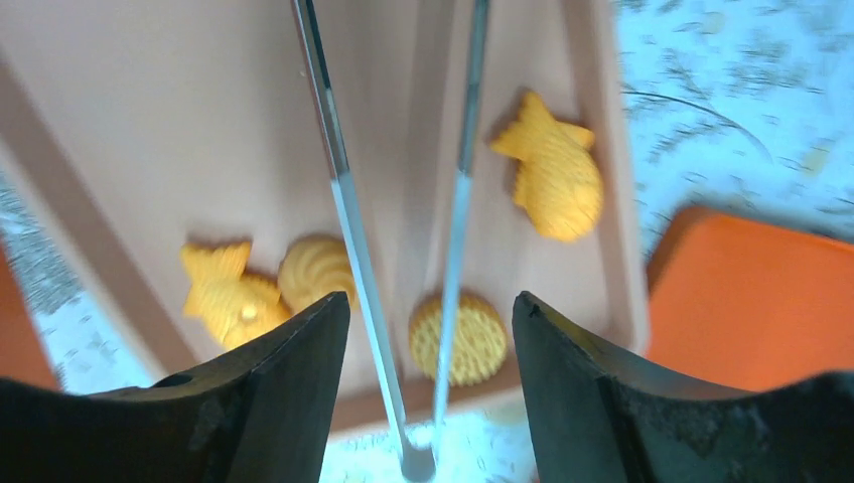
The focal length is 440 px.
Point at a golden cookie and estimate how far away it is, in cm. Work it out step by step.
Location: (315, 274)
Edge pixels: (279, 274), (350, 272)
Span in the image = √((350 - 279)² + (274 - 272)²) = 71 px
Real span ≈ 3.3 cm
Distance = focal length · real span / span in the image = 440 · 3.3 / 71 = 20.5 cm
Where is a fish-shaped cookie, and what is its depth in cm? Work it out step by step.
Location: (559, 193)
Edge pixels: (498, 136), (601, 208)
Span in the image = √((601 - 498)² + (208 - 136)²) = 126 px
Real span ≈ 5.2 cm
Distance = focal length · real span / span in the image = 440 · 5.2 / 126 = 18.2 cm
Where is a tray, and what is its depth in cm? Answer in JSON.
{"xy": [161, 136], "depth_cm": 17.6}
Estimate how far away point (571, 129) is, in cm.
17.4
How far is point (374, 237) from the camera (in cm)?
19.9
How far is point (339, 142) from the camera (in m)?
0.179
